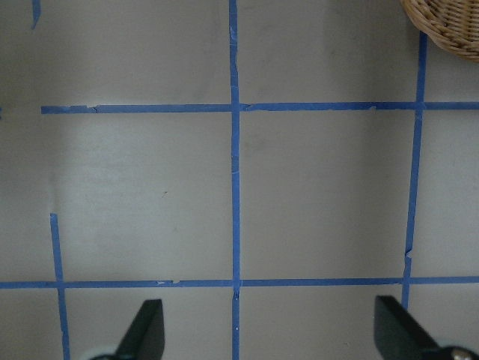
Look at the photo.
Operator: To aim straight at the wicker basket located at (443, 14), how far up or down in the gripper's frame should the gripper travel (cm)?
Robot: Approximately 23.4 cm up.
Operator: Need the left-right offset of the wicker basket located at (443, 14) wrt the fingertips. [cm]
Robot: Estimate: 23.3 cm to the right.
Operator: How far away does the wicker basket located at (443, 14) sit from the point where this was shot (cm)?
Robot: 41.8 cm.
